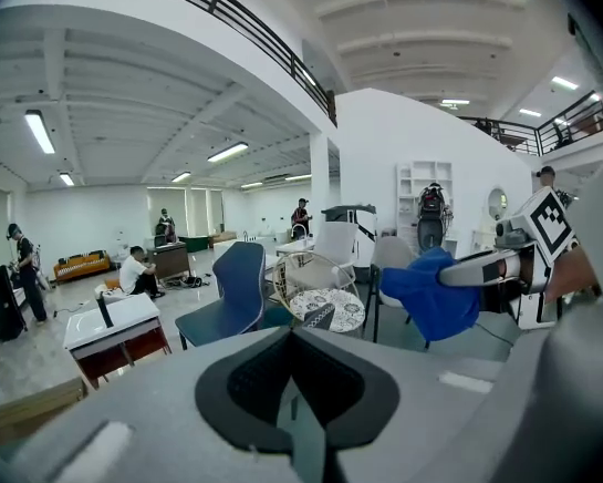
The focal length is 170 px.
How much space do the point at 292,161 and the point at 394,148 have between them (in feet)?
9.408

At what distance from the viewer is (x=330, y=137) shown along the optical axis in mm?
2795

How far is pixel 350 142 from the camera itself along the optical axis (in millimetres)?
3127

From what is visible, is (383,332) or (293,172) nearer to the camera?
(383,332)

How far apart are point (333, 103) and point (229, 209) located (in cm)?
444.0

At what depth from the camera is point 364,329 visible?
1438 millimetres

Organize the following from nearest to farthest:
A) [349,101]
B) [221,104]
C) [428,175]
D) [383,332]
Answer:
[383,332], [221,104], [428,175], [349,101]

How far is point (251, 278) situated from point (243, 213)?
542.2 centimetres

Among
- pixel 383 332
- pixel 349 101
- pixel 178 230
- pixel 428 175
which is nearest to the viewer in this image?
pixel 383 332

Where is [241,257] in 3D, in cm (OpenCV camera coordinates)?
(-35.5, 9.5, 95.3)

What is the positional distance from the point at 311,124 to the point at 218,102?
4.415 feet

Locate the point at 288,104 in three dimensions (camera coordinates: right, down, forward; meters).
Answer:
(-0.131, -1.669, 1.712)

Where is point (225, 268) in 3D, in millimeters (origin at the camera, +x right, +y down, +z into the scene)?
(-480, 171, 981)

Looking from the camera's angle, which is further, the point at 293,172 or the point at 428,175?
the point at 293,172

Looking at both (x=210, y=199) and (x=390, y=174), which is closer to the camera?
(x=390, y=174)

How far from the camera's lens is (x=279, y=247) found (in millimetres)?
2461

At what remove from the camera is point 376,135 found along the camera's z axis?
2860 millimetres

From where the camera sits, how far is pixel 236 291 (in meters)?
0.947

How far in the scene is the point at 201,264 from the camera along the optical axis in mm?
4128

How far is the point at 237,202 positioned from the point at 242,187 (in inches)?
23.33

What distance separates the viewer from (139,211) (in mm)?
3815

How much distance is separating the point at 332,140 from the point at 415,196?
180.8 cm

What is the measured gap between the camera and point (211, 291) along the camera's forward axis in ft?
8.533
